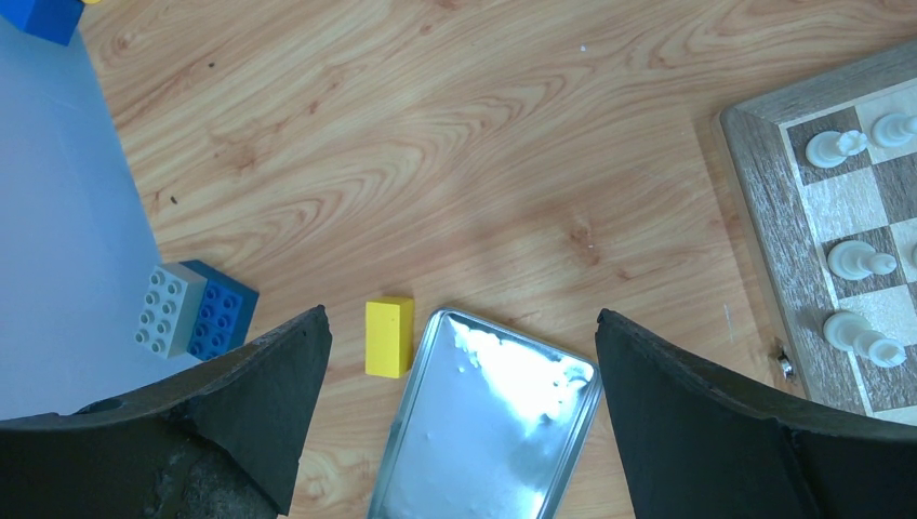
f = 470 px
Tip to tip, the yellow block at [389, 310] measures about 5.3 cm.
The true width of the yellow block at [389, 310] is 3.1 cm.
The board at [810, 205] appears at a camera distance of 23.6 cm.
The straight-line distance between the yellow block at [389, 310] and the board at [810, 205] is 24.3 cm.
